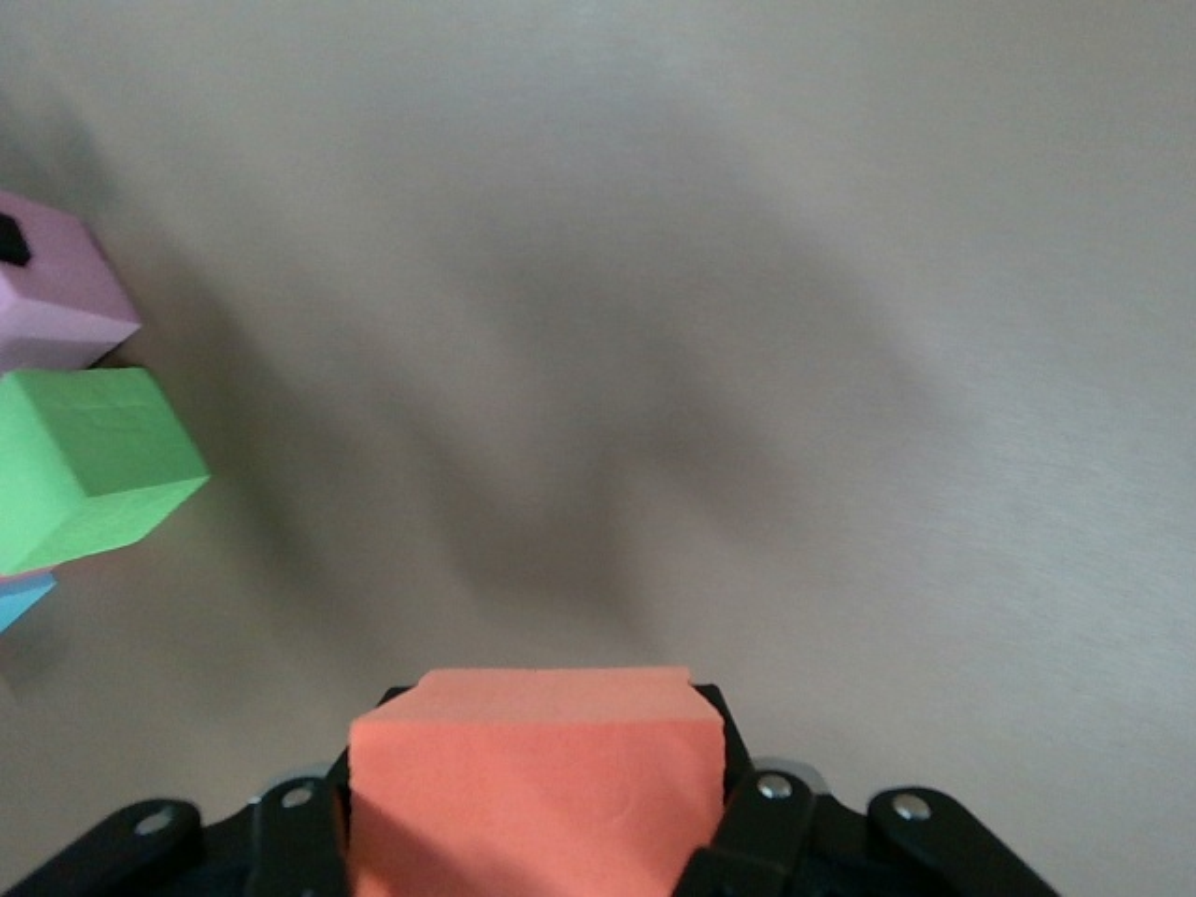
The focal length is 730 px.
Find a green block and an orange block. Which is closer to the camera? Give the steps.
Green block: at (94, 458), depth ≈ 28.7 cm
Orange block: at (533, 774), depth ≈ 11.6 cm
Depths: 11.6 < 28.7
Closer to the camera: orange block
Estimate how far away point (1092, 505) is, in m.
0.221
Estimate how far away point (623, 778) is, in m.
0.115
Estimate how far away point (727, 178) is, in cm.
24.3
